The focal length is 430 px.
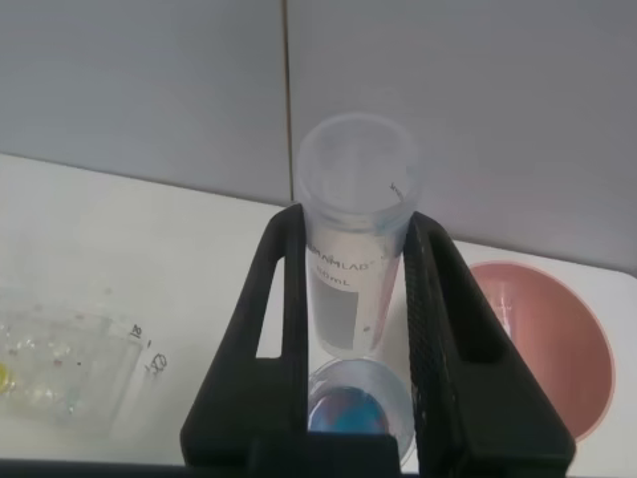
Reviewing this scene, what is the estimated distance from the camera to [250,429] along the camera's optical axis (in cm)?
6.7

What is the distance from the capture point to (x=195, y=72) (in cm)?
34.4

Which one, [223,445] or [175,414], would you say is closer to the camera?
[223,445]

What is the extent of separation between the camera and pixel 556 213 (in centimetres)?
39.7

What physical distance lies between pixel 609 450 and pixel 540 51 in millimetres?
334

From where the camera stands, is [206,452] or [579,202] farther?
[579,202]

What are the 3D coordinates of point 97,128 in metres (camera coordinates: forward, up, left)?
(0.431, 0.111, 0.221)

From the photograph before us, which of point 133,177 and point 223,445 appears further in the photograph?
point 133,177

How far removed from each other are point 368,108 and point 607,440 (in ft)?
1.149

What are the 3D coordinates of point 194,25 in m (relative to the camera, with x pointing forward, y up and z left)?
(0.306, 0.151, 0.088)

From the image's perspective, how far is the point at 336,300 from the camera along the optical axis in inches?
5.46

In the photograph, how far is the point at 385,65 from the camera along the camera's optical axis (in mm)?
302

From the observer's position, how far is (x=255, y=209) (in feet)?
1.570

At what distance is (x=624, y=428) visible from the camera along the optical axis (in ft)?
1.227

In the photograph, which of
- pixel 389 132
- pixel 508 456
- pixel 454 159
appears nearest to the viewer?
pixel 508 456

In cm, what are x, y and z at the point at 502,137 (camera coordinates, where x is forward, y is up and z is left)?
(33.3, 7.8, -14.2)

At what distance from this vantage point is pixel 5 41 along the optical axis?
13.95 inches

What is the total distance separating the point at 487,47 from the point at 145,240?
365mm

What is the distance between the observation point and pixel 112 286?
0.430 metres

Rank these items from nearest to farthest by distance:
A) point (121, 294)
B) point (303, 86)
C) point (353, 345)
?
point (353, 345) < point (303, 86) < point (121, 294)

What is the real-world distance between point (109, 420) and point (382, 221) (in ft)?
1.185

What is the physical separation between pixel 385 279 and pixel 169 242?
369 millimetres

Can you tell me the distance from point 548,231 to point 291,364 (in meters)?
0.416
